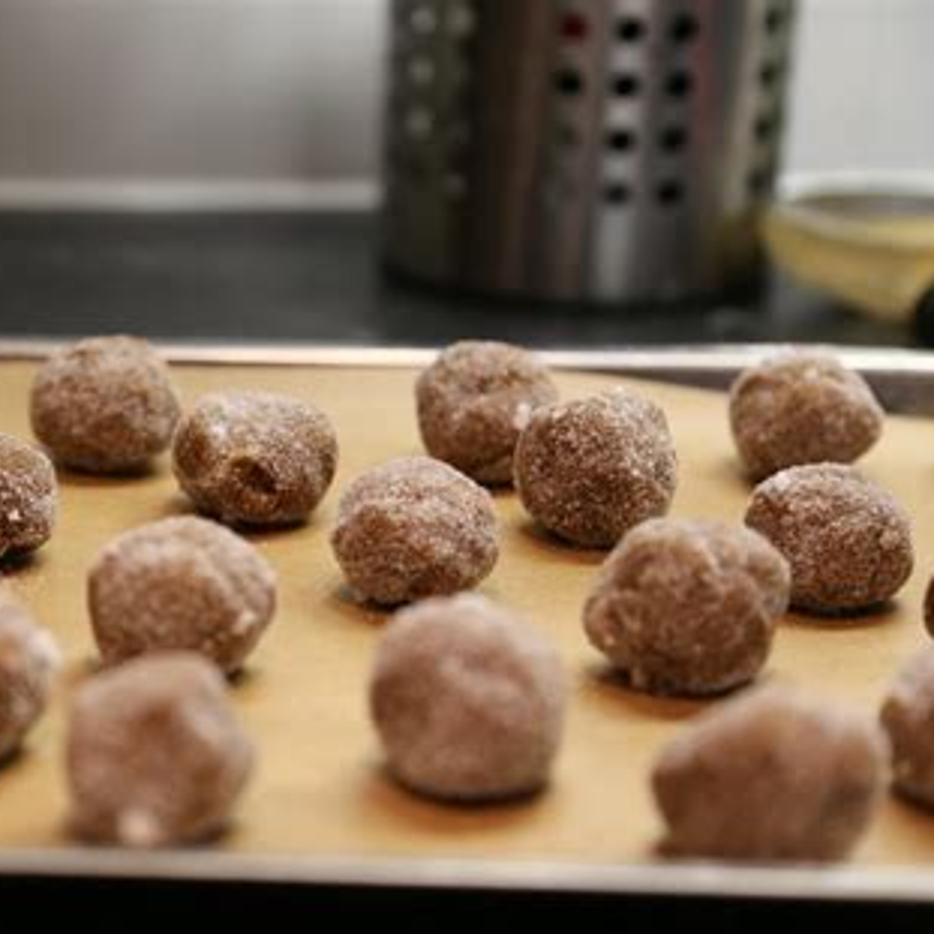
Q: distance from camera to the surface at (602, 767) in mm? Just the number.
A: 554
Q: What is the distance between the camera and the surface at (157, 569) in mm? Just the number.
A: 573
Q: Tell me how far into the scene the cookie dough ball @ (770, 779) sits, measured from the camera. Give it in mm. Just the number.
A: 500
